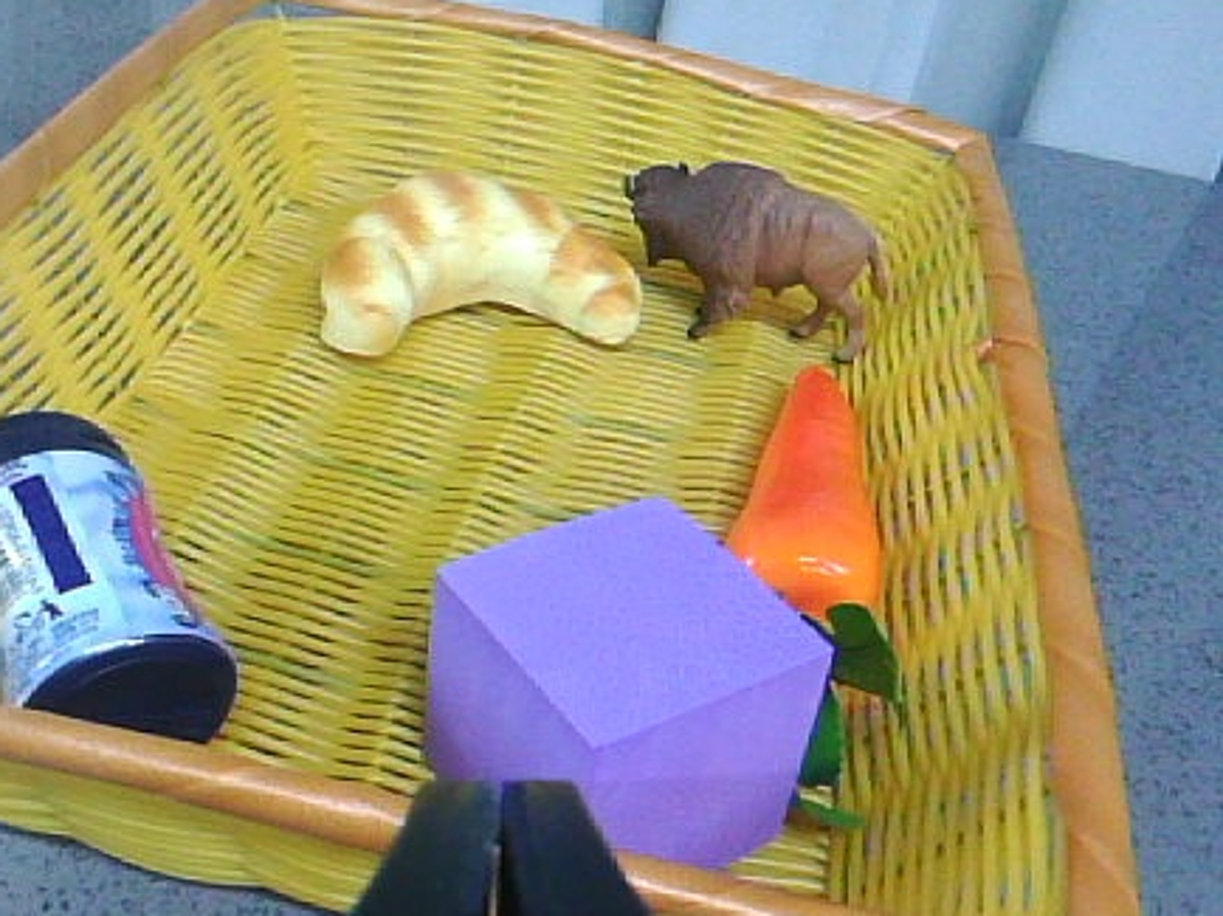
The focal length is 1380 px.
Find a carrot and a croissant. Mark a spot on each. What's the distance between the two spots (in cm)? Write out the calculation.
Carrot: pixel (807, 534), depth ≈ 34.6 cm
Croissant: pixel (452, 240), depth ≈ 45.3 cm
Gap across the image ≈ 13.3 cm
Depth gap = 45.3 - 34.6 = 10.7 cm
Total distance = sqrt(gap across the image^2 + depth gap^2) = sqrt(13.3^2 + 10.7^2) = 17.1 cm
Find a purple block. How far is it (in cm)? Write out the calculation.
Position in the image: (612, 655)
Edges: (436, 610), (810, 725)
Apparent span = sqrt((810 - 436)^2 + (725 - 610)^2) = 391 px
Actual span ≈ 8.2 cm
Depth = focal length * actual span / apparent span = 1380 * 8.2 / 391 = 28.9 cm
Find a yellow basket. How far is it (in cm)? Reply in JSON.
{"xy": [119, 280], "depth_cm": 41.2}
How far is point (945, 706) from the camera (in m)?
0.32
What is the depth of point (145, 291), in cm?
42.6
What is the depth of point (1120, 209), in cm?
63.8
